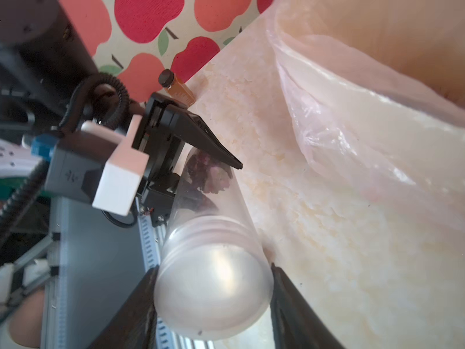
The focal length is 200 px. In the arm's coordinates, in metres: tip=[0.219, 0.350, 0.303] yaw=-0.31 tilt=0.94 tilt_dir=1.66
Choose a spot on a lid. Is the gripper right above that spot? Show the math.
Lid: pixel (213, 284)
Spot straight below the gripper: (294, 260)
Offset right in the image ≈ 0.004 m
Offset up in the image ≈ -0.001 m
Image right, in the arm's axes = (cos(yaw), sin(yaw)) = (cos(-0.31), sin(-0.31)) = (0.952, -0.305)
Image up, in the arm's axes = (-sin(yaw), cos(yaw)) = (0.305, 0.952)
Move = offset right × image right + offset up × image up = 0.004 × (0.952, -0.305) + (-0.001) × (0.305, 0.952) = (0.004, -0.002) m
Goal = tip + move = (0.219, 0.350) + (0.004, -0.002) = (0.223, 0.348) m
Length of the move = √(0.004² + (-0.002)²) = 0.004 m
Lined up (within 0.02 m)? 0.004 < 0.02, so yes
